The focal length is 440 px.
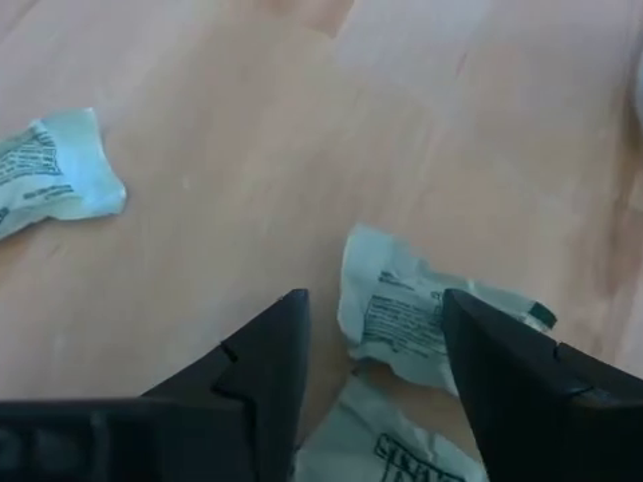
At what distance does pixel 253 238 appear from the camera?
116 mm

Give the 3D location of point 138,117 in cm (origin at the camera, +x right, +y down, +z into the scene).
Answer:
(-5.1, -3.5, 12.5)

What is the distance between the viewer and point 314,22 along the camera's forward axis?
140 mm

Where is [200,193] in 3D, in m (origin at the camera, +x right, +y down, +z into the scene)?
(-0.032, -0.013, 0.119)

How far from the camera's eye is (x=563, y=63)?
14.2 centimetres

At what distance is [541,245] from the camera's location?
121 mm

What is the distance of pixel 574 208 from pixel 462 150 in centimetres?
3.7

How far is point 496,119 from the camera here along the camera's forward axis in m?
0.13

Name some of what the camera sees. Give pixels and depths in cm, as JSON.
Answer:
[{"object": "sachet", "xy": [421, 317], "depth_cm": 10.7}]

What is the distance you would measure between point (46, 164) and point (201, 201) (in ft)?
0.12

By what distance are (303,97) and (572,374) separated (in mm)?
102

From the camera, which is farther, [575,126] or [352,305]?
[575,126]

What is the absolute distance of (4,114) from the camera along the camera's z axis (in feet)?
0.40

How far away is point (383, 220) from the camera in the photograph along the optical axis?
0.393 feet

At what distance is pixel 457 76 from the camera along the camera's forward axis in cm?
13.7

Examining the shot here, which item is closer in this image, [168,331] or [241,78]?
[168,331]

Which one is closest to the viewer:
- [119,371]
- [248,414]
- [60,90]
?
[248,414]

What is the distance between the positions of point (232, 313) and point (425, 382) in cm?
5.0
